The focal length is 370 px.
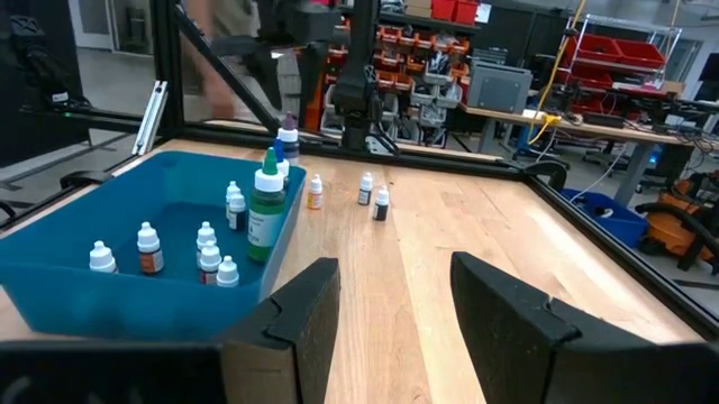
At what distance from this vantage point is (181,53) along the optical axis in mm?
665

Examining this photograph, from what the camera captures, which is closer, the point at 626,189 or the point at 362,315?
the point at 362,315

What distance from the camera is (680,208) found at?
2249 mm

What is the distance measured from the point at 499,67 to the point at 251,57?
1999 millimetres

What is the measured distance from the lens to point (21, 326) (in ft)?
0.865

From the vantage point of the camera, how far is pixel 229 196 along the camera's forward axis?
15.86 inches

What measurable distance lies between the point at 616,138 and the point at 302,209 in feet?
8.255

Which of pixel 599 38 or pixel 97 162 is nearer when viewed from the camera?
pixel 97 162

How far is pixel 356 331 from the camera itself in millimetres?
308

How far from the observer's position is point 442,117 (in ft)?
7.470

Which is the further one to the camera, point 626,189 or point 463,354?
point 626,189

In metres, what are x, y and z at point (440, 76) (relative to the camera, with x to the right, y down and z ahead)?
(0.464, -0.749, 2.138)

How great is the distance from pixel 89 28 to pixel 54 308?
5788 mm

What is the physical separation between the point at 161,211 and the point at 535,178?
66.2 centimetres

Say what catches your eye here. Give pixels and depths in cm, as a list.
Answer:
- tray [67,293]: 22.9 cm

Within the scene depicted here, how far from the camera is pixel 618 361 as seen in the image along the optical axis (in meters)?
0.047

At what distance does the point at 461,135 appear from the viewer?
327.2 cm

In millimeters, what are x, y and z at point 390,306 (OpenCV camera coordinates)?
(27, 97, 342)
